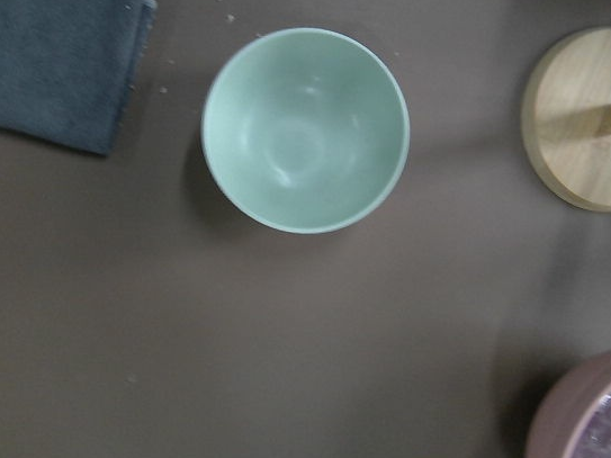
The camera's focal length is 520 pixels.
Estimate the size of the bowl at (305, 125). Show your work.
Physical size ≈ 13.5 cm
Edges: (201, 130), (409, 130)
Size in pixels = 409 − 201 = 208 px
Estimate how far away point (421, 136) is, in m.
0.405
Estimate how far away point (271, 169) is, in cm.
38.4
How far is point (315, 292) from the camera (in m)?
0.393
